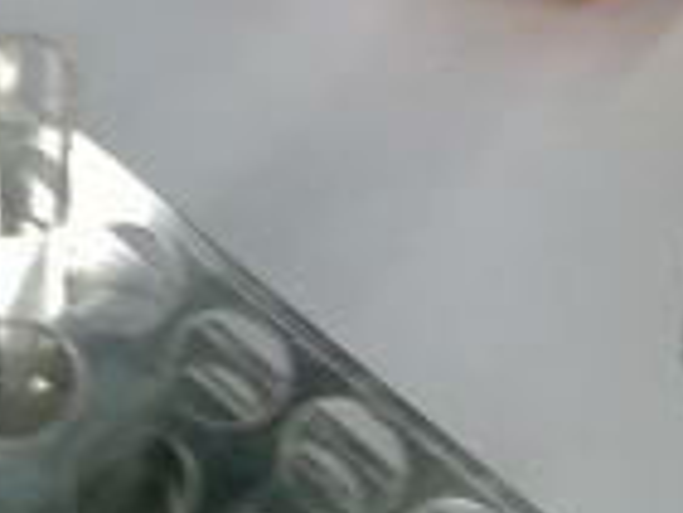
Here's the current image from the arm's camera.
Of the spot at (268, 476) and the spot at (656, 244), the one sitting further away is the spot at (656, 244).
Measured from the camera, the closer of the spot at (540, 50) and the spot at (326, 302) is the spot at (326, 302).
Of the spot at (142, 462) and the spot at (525, 249), the more remote from the camera is the spot at (525, 249).
The distance separating the spot at (326, 302) and the spot at (525, 249) is roughly 55 mm.
Going straight from the spot at (656, 244) to the spot at (670, 176) covers 22 mm.
In camera coordinates, the spot at (670, 176) has a depth of 292 mm.
